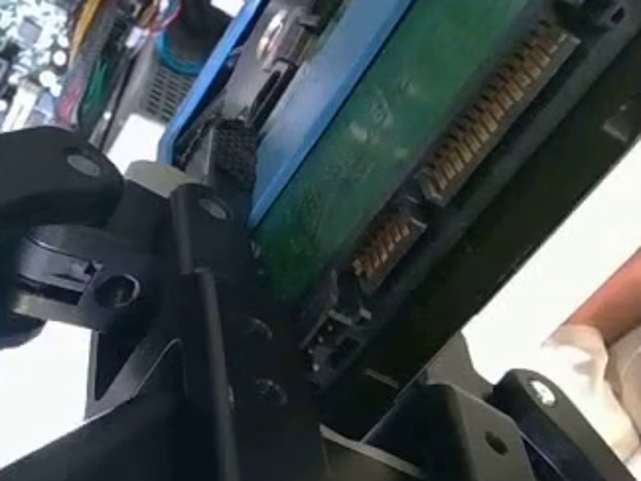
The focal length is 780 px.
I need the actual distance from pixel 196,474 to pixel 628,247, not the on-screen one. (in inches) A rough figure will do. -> About 21 inches.
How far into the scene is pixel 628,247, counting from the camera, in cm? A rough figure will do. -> The depth is 56 centimetres.
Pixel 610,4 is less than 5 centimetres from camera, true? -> no
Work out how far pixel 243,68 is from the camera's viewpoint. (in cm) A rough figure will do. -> Somewhere near 17 centimetres.
